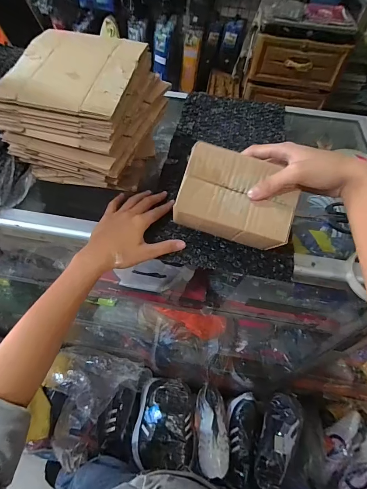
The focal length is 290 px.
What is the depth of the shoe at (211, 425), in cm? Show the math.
Edges: (207, 383), (214, 479)
True size across the view: about 30.8 cm
Apparent size = sqrt((214 - 207)^2 + (479 - 383)^2) = 96 px
Depth = focal length * true size / apparent size = 290 * 30.8 / 96 = 93.0 cm
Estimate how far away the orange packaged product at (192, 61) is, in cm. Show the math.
Edges: (194, 30), (185, 92)
True size across the view: about 36.7 cm
Apparent size = sqrt((194 - 185)^2 + (92 - 30)^2) = 63 px
Depth = focal length * true size / apparent size = 290 * 36.7 / 63 = 168.9 cm
